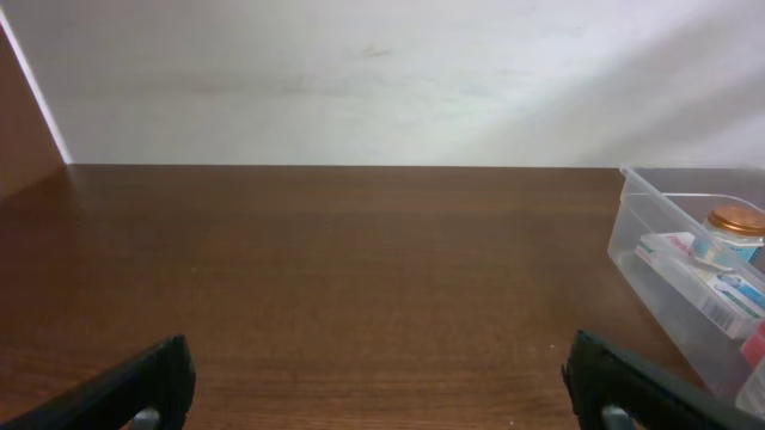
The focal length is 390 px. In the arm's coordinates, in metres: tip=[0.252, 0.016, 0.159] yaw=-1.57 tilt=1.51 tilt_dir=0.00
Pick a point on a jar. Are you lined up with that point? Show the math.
Jar: at (734, 222)
Spot straight below the gripper: below the picture
Offset right in the picture ~ 0.297 m
Offset up in the picture ~ 0.216 m
Picture right, in the arm's axes = (cos(yaw), sin(yaw)) = (cos(-1.57), sin(-1.57)) = (0.001, -1.000)
Picture up, in the arm's axes = (-sin(yaw), cos(yaw)) = (1.000, 0.001)
Move = offset right * picture right + offset up * picture up = 0.297 * (0.001, -1.000) + 0.216 * (1.000, 0.001) = (0.216, -0.297) m
New position = tip + move = (0.252, 0.016) + (0.216, -0.297) = (0.468, -0.281) m
Distance to move = sqrt(0.216**2 + (-0.297)**2) = 0.367 m
Lined up (within 0.02 m)? 0.367 >= 0.02, so no
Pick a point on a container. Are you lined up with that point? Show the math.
Container: at (713, 186)
Spot straight below the gripper: below the picture
Offset right in the picture ~ 0.328 m
Offset up in the picture ~ 0.284 m
Picture right, in the arm's axes = (cos(yaw), sin(yaw)) = (cos(-1.57), sin(-1.57)) = (0.001, -1.000)
Picture up, in the arm's axes = (-sin(yaw), cos(yaw)) = (1.000, 0.001)
Move = offset right * picture right + offset up * picture up = 0.328 * (0.001, -1.000) + 0.284 * (1.000, 0.001) = (0.284, -0.328) m
New position = tip + move = (0.252, 0.016) + (0.284, -0.328) = (0.536, -0.312) m
Distance to move = sqrt(0.284**2 + (-0.328)**2) = 0.434 m
Lined up (within 0.02 m)? 0.434 >= 0.02, so no
